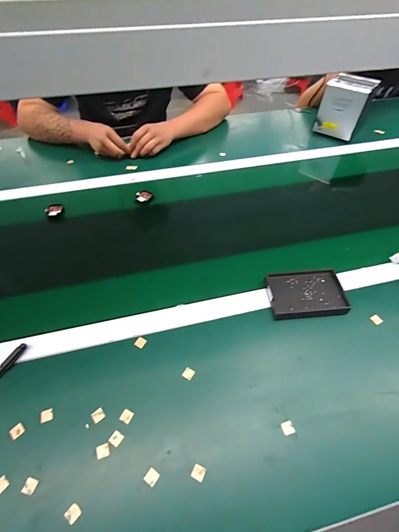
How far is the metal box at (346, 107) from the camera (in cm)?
87.6
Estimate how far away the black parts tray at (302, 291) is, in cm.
52.4
